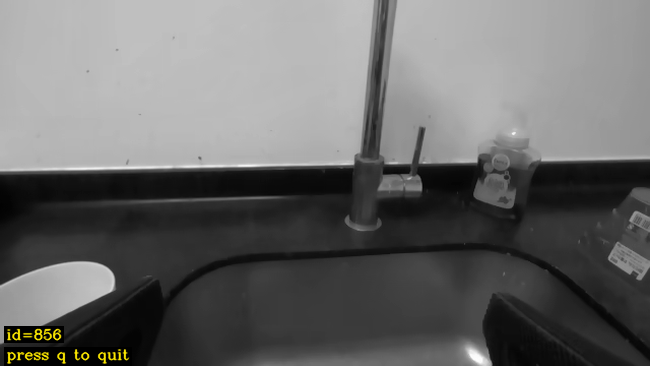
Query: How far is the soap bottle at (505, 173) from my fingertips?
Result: 0.438 m
